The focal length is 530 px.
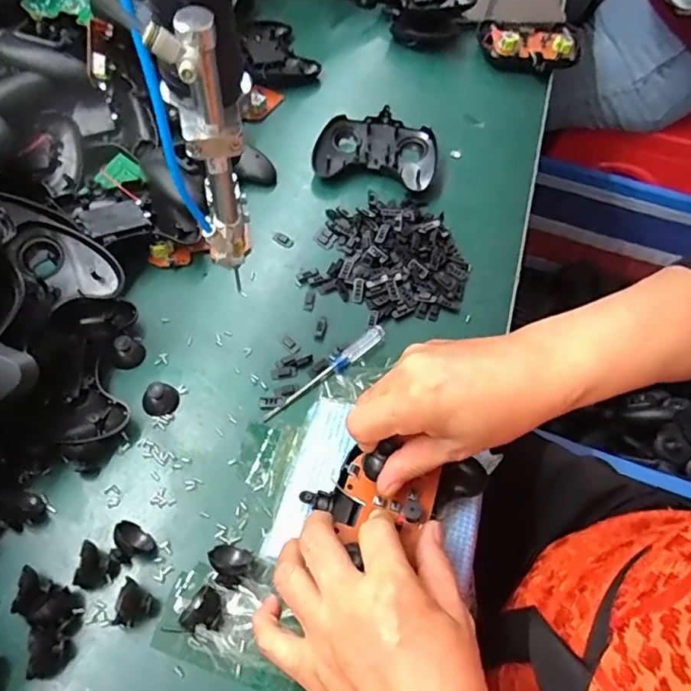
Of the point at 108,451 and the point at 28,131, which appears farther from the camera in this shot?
the point at 28,131

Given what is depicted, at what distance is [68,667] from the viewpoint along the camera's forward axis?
0.306 meters

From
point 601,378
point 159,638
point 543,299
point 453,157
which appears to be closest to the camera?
point 601,378

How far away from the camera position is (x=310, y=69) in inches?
24.61

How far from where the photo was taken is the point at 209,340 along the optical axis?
43.1 centimetres

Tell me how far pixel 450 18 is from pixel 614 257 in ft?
2.473

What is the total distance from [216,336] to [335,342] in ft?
0.319

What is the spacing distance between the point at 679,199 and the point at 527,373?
101.0 cm

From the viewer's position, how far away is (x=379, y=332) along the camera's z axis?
0.431 meters

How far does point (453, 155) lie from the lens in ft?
1.856

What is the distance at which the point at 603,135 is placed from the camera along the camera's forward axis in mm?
1101

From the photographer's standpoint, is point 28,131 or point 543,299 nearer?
point 28,131

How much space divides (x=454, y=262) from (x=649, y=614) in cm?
31.1

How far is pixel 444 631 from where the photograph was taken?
0.795 ft

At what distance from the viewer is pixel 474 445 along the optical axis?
0.293m

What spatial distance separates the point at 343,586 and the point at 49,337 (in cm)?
30.2

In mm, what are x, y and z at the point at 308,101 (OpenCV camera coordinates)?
(-43, -279, 617)

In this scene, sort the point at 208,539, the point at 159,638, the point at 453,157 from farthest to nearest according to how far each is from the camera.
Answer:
the point at 453,157
the point at 208,539
the point at 159,638

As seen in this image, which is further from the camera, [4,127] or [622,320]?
[4,127]

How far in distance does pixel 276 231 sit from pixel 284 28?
0.338 m

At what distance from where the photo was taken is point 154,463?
0.374 m

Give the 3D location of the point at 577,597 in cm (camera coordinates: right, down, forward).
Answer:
(14.8, 16.1, 34.2)

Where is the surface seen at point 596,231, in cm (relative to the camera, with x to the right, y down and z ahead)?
(54.2, -24.6, 118.5)
